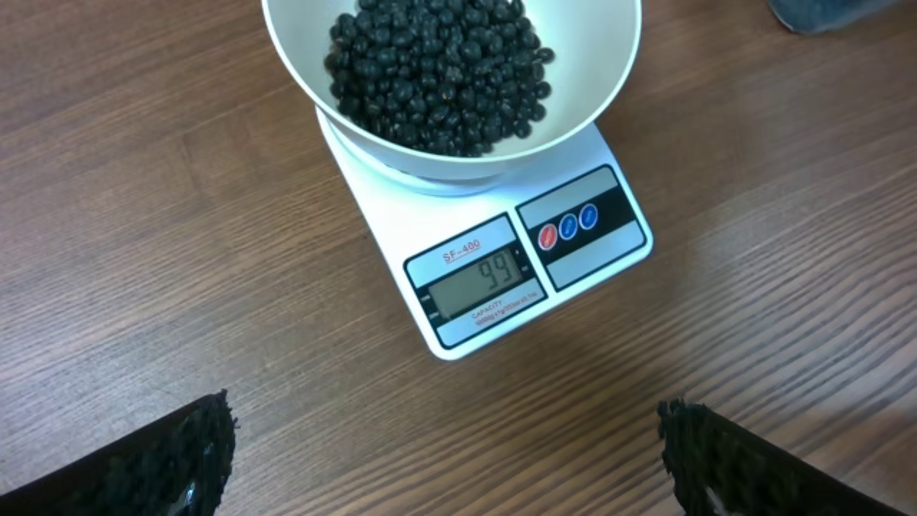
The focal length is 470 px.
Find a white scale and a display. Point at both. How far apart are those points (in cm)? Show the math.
White scale: pixel (497, 245), depth: about 26.6 cm
Display: pixel (489, 277), depth: about 26.4 cm
Gap in the image plane: about 1.9 cm
Depth gap = 26.6 - 26.4 = 0.2 cm
Straight-line distance = sqrt(gap in the image plane^2 + depth gap^2) = sqrt(1.9^2 + 0.2^2) = 1.9 cm
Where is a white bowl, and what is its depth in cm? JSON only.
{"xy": [588, 27], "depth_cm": 24.2}
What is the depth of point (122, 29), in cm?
28.7
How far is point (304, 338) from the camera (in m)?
0.264
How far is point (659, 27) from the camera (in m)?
0.334
